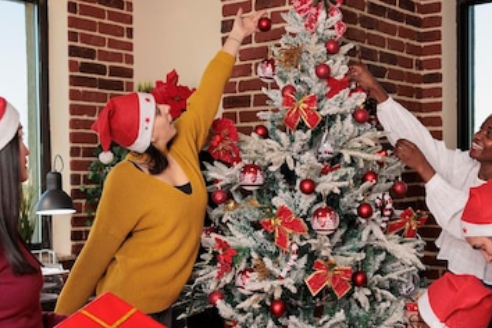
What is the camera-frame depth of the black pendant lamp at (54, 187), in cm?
371.5
